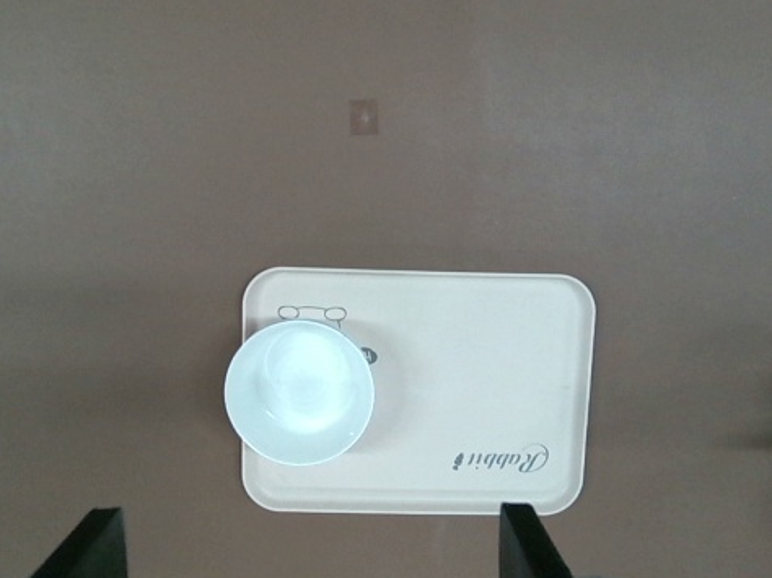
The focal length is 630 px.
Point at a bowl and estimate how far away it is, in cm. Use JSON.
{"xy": [297, 386], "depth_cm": 54.4}
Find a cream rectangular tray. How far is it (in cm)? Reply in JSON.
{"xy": [482, 357], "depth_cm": 55.9}
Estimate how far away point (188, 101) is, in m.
0.53
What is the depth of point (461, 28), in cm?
52.6
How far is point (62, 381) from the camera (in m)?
0.56
